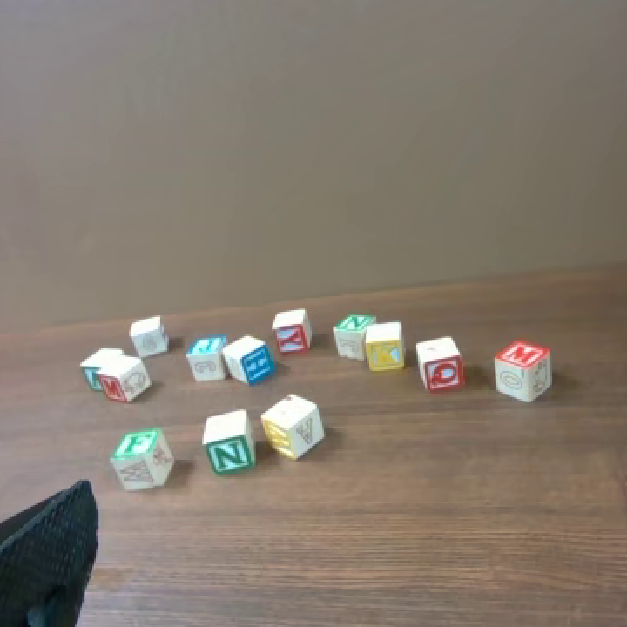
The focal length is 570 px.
### Along the approach direction, how far must the gripper still advance to reach the small pale cube located at (229, 441), in inches? No need to be exact. Reply in plain English.
The gripper's remaining advance to be level with the small pale cube located at (229, 441) is 10 inches.

### State whether the small pale cube located at (229, 441) appears left or right of the gripper. Reply in plain English.
To center on the small pale cube located at (229, 441), the arm must translate left.

